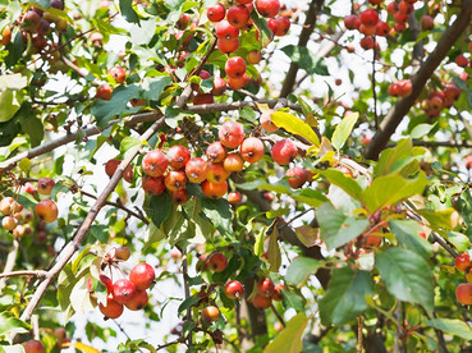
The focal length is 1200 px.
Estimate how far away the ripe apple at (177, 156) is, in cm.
121.1
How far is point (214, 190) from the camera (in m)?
1.227
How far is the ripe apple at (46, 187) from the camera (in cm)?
136.3
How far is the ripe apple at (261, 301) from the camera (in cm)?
155.4
